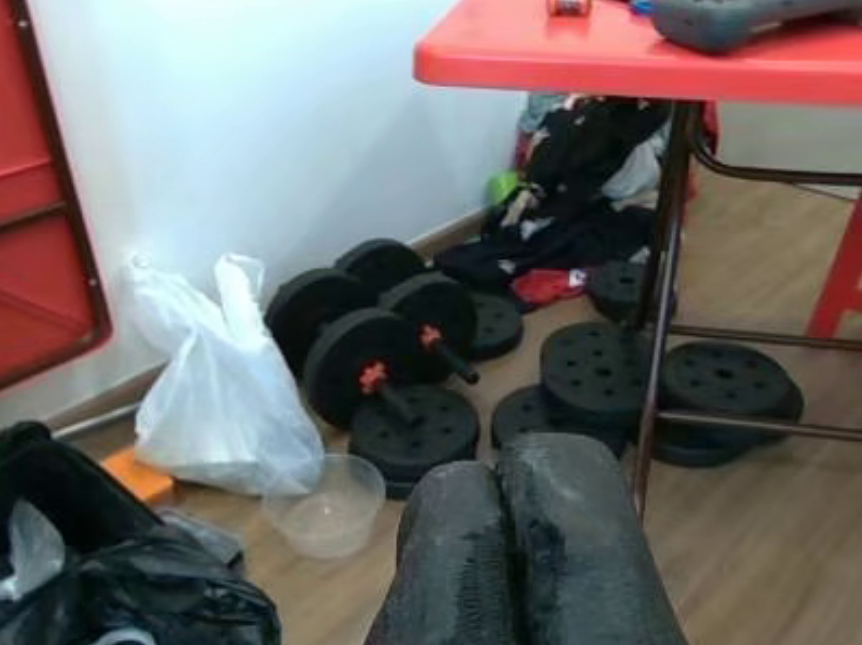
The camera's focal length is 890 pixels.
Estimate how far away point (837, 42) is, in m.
0.711
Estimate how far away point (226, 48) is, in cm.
136.9
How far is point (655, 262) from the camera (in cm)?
125.6
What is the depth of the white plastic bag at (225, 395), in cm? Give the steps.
Real size ≈ 33.4 cm
Opposite edges: (218, 260), (230, 487)
Apparent size = √((230 - 218)² + (487 - 260)²) = 227 px
Depth = focal length × real size / apparent size = 890 × 33.4 / 227 = 131.0 cm
